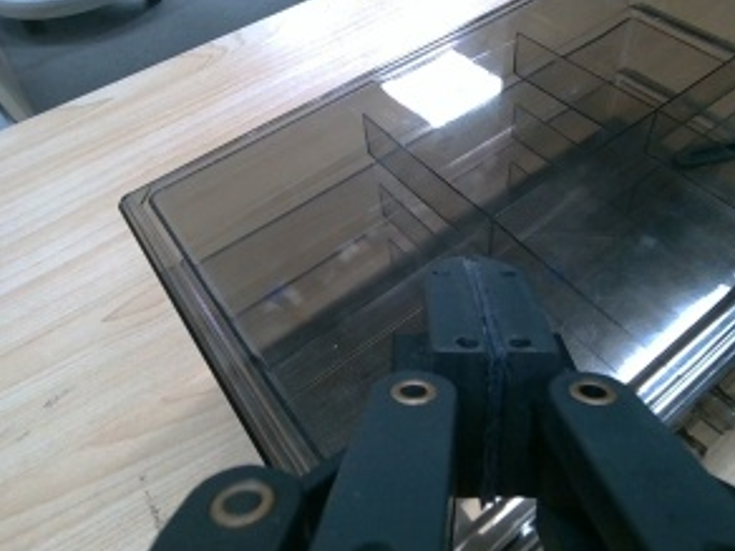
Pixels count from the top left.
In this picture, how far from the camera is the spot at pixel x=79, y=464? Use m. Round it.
0.22 meters, roughly.
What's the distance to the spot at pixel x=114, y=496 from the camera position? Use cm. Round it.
21 centimeters from the camera.
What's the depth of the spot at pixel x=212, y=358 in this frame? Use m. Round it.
Maybe 0.12 meters.
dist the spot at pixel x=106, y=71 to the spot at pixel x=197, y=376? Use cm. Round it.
Estimated: 141 centimeters.
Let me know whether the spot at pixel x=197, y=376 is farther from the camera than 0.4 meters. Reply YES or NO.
NO
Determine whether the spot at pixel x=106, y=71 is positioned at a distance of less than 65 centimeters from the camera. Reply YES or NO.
NO
